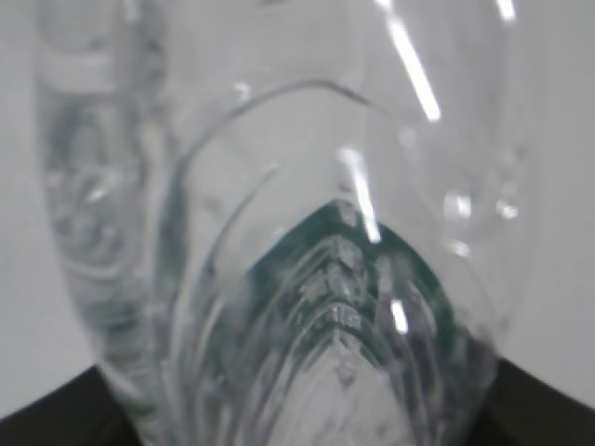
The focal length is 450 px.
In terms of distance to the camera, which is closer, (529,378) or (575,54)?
(529,378)

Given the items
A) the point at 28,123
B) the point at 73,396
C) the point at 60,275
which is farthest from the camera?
the point at 60,275

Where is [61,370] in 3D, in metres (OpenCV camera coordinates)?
(-0.176, 0.121, 0.341)

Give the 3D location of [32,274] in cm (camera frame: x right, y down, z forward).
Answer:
(-17.4, 4.4, 29.9)

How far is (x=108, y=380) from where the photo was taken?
0.254ft

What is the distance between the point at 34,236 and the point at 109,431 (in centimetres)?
27.4

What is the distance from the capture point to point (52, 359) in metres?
0.33

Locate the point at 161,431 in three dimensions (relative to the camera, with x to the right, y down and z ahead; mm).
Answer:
(-25, 41, 85)

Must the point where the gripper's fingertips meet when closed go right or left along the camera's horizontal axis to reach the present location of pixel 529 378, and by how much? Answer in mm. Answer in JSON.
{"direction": "right", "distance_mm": 39}

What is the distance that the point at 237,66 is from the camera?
0.35m

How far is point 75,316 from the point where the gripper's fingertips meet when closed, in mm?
275

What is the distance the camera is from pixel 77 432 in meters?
0.06

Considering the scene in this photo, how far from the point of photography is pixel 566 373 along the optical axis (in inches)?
13.91

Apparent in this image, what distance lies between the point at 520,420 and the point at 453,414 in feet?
0.06

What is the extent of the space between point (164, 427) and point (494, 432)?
0.06m

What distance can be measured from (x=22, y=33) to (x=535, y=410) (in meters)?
0.30

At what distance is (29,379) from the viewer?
12.39 inches

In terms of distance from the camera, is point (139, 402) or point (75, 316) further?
point (75, 316)

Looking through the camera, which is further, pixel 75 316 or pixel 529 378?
pixel 75 316

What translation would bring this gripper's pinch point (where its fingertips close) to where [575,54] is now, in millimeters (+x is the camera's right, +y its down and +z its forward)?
(212, -142, 230)

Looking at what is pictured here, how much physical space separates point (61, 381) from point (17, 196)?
0.497ft

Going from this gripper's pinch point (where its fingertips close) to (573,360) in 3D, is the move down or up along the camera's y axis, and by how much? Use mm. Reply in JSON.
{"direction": "down", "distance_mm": 92}

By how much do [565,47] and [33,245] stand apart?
16.05 inches

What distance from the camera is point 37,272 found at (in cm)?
30.2

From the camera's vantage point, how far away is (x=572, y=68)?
352 mm

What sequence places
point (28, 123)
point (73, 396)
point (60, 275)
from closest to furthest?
point (73, 396) → point (28, 123) → point (60, 275)

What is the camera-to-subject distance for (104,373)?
0.08 meters
